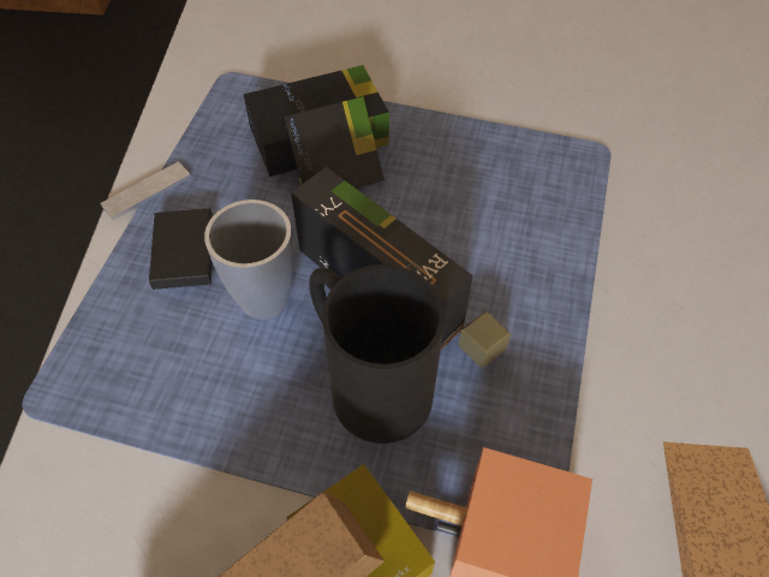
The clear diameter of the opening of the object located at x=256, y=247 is 51 millimeters.
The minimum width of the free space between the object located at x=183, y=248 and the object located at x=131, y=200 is 25 millimeters.
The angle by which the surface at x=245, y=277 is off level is 88°.
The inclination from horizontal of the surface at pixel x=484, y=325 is 0°.
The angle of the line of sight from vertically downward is 34°.
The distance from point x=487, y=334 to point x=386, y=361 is 73 millimeters.
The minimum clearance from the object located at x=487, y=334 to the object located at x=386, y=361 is 32 millimeters.
